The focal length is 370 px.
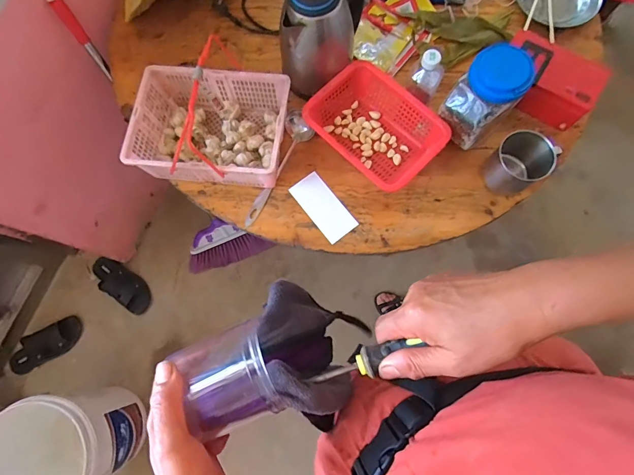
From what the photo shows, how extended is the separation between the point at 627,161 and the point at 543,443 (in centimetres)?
163.5

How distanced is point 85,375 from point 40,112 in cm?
104.5

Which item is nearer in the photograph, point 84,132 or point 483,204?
point 483,204

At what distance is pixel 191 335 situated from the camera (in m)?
1.364

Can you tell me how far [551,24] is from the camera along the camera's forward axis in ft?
2.595

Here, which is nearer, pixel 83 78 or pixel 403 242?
pixel 403 242

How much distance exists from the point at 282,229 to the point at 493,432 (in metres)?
0.575

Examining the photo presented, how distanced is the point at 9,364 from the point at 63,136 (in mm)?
885

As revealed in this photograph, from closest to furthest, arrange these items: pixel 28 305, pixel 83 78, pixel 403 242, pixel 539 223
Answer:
1. pixel 403 242
2. pixel 83 78
3. pixel 28 305
4. pixel 539 223

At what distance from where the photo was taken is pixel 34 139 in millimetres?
878

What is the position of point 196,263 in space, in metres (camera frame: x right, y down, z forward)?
(-0.436, 0.094, 1.338)

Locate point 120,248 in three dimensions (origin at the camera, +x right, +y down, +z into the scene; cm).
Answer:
(-69.7, 4.0, 131.2)

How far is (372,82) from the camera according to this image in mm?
771

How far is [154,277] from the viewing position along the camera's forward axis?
1.367 meters

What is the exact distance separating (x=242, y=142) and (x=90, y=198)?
0.622 metres

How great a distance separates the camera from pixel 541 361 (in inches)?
14.08

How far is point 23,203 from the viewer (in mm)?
912

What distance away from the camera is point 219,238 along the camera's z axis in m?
1.301

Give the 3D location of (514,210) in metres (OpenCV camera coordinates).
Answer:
(0.793, -0.107, 1.489)

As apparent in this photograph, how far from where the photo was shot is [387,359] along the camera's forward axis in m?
0.296

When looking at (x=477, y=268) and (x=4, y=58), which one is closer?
(x=4, y=58)

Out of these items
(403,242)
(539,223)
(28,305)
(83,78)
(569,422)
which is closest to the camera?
(569,422)

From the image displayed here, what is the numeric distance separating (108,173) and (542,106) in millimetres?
1151
